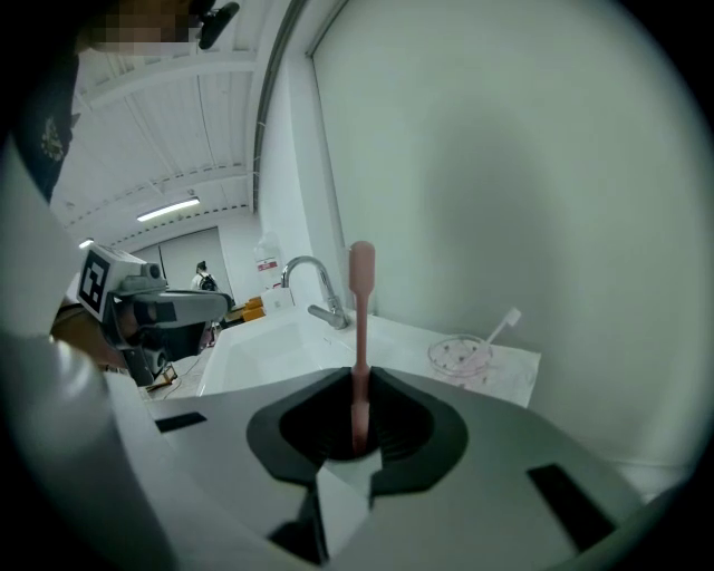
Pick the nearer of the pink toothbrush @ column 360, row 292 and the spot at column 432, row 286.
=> the pink toothbrush @ column 360, row 292
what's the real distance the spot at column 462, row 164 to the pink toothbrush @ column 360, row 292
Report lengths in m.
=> 0.395 m
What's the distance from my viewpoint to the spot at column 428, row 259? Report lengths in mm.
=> 432 mm
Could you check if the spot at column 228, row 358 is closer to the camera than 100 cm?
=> yes
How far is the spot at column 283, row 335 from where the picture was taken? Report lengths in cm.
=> 62.6 cm
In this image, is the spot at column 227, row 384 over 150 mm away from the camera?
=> yes
